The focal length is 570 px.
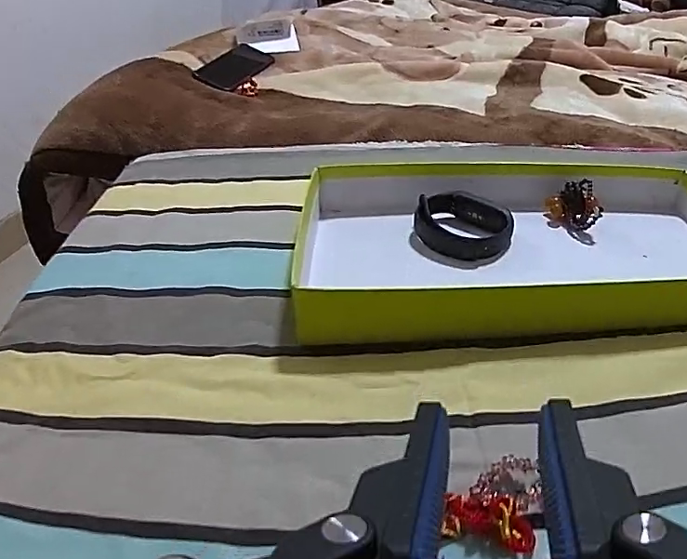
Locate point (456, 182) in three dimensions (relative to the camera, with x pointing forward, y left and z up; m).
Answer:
(0.391, -0.078, 0.068)

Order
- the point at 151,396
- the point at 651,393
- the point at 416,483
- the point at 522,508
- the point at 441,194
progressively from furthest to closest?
the point at 441,194 → the point at 151,396 → the point at 651,393 → the point at 522,508 → the point at 416,483

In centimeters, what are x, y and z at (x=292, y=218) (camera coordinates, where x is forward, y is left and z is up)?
(39.8, 3.6, 4.2)

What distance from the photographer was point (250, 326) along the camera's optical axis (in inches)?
11.85

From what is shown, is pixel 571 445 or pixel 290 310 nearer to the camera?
pixel 571 445

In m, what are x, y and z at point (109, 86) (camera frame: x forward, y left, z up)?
(0.825, 0.388, 0.294)

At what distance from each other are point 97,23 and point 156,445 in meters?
1.667

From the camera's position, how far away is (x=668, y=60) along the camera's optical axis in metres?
1.006

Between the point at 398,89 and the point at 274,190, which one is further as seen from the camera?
the point at 398,89

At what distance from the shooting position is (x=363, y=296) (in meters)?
0.265

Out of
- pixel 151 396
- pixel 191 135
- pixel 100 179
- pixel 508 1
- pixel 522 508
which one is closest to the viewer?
pixel 522 508

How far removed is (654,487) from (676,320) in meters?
0.113

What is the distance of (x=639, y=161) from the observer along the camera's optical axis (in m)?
0.463

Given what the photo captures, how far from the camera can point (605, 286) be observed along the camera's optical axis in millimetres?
258

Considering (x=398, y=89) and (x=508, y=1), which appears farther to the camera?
(x=508, y=1)

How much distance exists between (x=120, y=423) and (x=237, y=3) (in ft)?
7.131

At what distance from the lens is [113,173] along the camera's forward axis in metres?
0.791

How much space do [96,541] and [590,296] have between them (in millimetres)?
250

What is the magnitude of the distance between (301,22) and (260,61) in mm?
222

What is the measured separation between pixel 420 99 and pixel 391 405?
0.678 m

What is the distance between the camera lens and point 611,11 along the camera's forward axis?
1.998 meters

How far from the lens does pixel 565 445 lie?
0.318 ft

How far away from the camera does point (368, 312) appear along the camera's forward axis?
27.0cm
